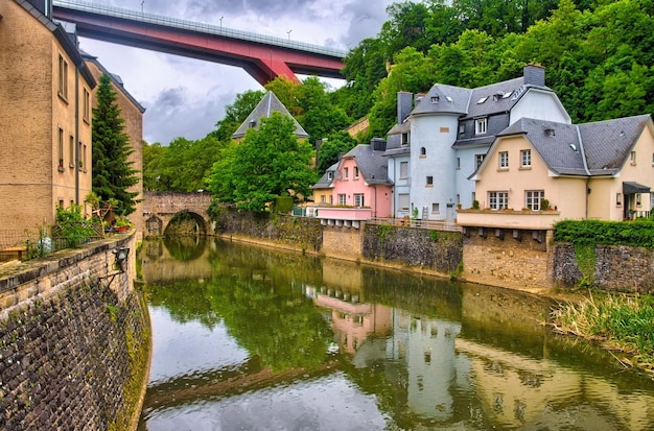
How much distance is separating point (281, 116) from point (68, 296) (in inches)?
1602

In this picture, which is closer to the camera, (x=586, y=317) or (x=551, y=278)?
(x=586, y=317)

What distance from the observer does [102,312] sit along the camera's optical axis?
11.5 m

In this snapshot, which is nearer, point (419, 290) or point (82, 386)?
point (82, 386)

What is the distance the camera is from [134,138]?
3709 centimetres

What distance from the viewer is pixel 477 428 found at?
11625 millimetres

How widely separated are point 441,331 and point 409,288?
744 centimetres

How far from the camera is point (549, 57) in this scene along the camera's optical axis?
133ft

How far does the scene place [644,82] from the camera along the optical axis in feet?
106

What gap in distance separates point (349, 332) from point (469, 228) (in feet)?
35.6

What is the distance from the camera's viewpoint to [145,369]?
14.6 m

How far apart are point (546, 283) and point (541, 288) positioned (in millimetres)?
323

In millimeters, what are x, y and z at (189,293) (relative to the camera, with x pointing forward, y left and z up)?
(26844, 6677, -3808)

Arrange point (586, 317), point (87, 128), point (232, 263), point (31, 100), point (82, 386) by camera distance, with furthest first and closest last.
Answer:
point (232, 263), point (87, 128), point (586, 317), point (31, 100), point (82, 386)

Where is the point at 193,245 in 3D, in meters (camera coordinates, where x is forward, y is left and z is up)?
(51.88, 12.51, -2.85)

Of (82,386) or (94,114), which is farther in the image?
(94,114)

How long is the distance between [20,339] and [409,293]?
20345 mm

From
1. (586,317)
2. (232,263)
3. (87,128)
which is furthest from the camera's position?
(232,263)

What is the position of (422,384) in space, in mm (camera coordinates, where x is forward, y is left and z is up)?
(14227, -2462, -4359)

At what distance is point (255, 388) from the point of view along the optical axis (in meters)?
13.9

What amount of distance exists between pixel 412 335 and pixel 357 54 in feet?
195

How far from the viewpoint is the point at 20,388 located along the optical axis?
672cm

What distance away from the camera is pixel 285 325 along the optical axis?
20.6 meters
